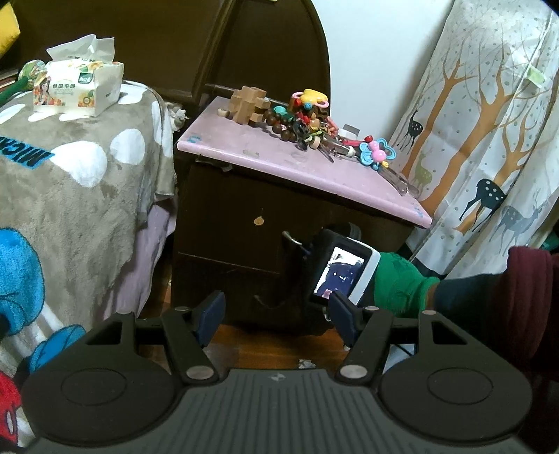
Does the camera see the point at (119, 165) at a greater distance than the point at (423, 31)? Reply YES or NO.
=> NO.
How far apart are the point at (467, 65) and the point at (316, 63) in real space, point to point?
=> About 38.0 centimeters.
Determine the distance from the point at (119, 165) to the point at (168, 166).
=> About 15.5 centimeters.
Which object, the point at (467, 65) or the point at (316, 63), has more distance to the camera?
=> The point at (316, 63).
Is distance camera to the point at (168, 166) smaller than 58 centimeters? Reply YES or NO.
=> YES.
